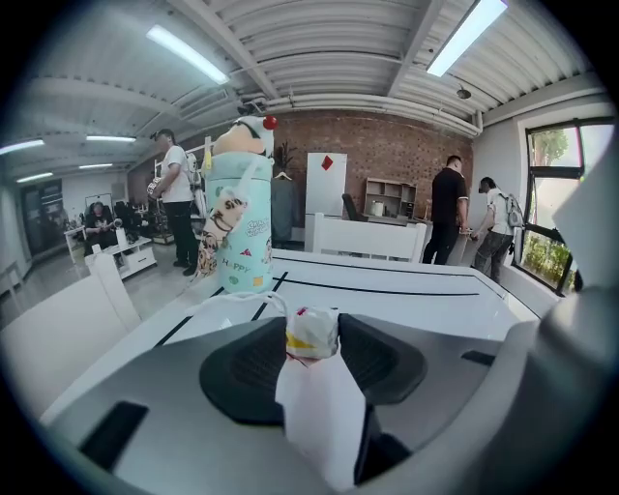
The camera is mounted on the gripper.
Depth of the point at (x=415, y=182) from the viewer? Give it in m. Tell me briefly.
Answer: Roughly 2.14 metres from the viewpoint.
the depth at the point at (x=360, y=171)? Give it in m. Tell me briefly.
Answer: I'd say 2.27 metres.
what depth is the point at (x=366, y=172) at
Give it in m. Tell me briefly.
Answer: The point at (x=366, y=172) sits about 2.25 metres away.
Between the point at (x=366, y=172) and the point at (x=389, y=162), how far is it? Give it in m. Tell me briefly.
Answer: Straight line: 0.45 metres.
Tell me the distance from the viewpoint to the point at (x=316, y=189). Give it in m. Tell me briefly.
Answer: Somewhere near 1.91 metres.
